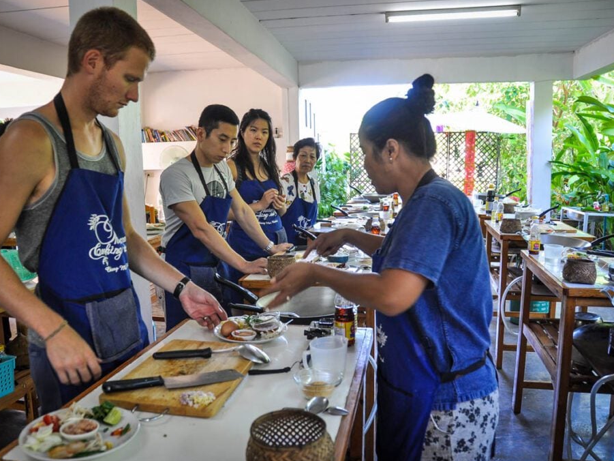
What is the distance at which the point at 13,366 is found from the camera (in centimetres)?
263

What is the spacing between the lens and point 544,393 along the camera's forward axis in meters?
3.91

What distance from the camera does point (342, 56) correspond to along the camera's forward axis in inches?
333

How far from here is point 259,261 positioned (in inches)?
113

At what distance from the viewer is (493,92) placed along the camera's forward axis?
1636 cm

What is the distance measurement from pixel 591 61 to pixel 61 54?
7.72 m

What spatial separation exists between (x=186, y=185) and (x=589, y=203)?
7800 mm

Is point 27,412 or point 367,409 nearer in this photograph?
point 367,409

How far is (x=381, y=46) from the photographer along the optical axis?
770 centimetres

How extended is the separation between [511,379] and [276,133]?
6.17 meters

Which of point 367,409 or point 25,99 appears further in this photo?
point 25,99

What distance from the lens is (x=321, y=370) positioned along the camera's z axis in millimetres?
1563

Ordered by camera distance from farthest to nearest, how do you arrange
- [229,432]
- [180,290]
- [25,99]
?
[25,99], [180,290], [229,432]

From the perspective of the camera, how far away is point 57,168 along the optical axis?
1465mm

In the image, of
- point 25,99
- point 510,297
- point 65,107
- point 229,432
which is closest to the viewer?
point 229,432

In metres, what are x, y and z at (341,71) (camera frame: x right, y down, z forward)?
(0.58, -2.69, 8.79)

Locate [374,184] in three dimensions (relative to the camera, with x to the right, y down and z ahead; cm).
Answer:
(21, -15, 164)

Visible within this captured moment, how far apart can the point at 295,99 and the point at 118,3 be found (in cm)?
596

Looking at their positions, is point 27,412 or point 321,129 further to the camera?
point 321,129

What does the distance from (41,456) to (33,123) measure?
0.87 m

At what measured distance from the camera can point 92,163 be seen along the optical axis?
157cm

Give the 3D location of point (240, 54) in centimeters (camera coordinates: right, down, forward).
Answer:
(-77, -204, 598)

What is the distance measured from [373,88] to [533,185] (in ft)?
11.6
